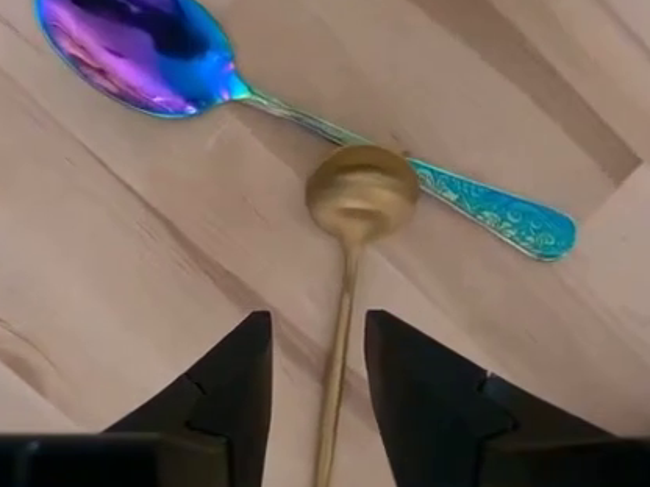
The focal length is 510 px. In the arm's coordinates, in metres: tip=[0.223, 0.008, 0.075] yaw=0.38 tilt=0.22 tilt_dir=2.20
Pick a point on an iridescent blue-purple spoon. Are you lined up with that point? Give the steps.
Iridescent blue-purple spoon: at (136, 39)
Going straight down, the gripper lands at: (318, 258)
Gap right in the image ≈ -0.059 m
Gap up in the image ≈ 0.075 m
Image right, in the arm's axes = (cos(yaw), sin(yaw)) = (cos(0.38), sin(0.38)) = (0.929, 0.371)
Image up, in the arm's axes = (-sin(yaw), cos(yaw)) = (-0.371, 0.929)
Move = gap right × image right + gap up × image up = -0.059 × (0.929, 0.371) + 0.075 × (-0.371, 0.929) = (-0.083, 0.048) m
Target = tip + move = (0.223, 0.008) + (-0.083, 0.048) = (0.140, 0.056) m
Distance to move = √((-0.083)² + 0.048²) = 0.096 m
Lined up (within 0.02 m)? 0.096 ≥ 0.02, so no
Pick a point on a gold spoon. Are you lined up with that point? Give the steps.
Gold spoon: at (358, 197)
Going straight down, the gripper lands at: (318, 258)
Gap right in the image ≈ 0.015 m
Gap up in the image ≈ 0.023 m
Image right, in the arm's axes = (cos(yaw), sin(yaw)) = (cos(0.38), sin(0.38)) = (0.929, 0.371)
Image up, in the arm's axes = (-sin(yaw), cos(yaw)) = (-0.371, 0.929)
Move = gap right × image right + gap up × image up = 0.015 × (0.929, 0.371) + 0.023 × (-0.371, 0.929) = (0.005, 0.027) m
Target = tip + move = (0.223, 0.008) + (0.005, 0.027) = (0.228, 0.035) m
Distance to move = √(0.005² + 0.027²) = 0.027 m
Lined up (within 0.02 m)? 0.027 ≥ 0.02, so no
